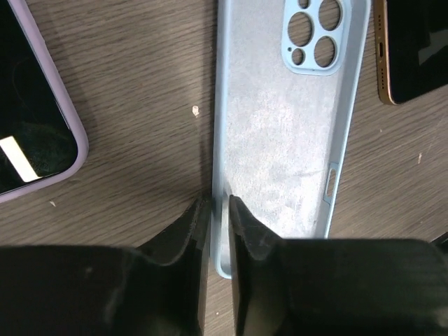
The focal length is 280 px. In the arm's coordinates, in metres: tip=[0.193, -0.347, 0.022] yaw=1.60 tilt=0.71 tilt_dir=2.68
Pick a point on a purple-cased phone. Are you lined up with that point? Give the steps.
Purple-cased phone: pixel (36, 42)
Spot straight below the gripper: (217, 202)
Error right in the picture ≈ -0.072 m
Error up in the picture ≈ 0.075 m
Picture right, in the arm's axes = (cos(yaw), sin(yaw)) = (cos(1.60), sin(1.60)) = (-0.029, 1.000)
Picture up, in the arm's axes = (-sin(yaw), cos(yaw)) = (-1.000, -0.029)
Move = error right × picture right + error up × picture up = -0.072 × (-0.029, 1.000) + 0.075 × (-1.000, -0.029) = (-0.073, -0.074) m
New position = tip + move = (0.193, -0.347) + (-0.073, -0.074) = (0.120, -0.421) m
Length of the move = √((-0.073)² + (-0.074)²) = 0.104 m
Lined up (within 0.02 m)? 0.104 ≥ 0.02, so no
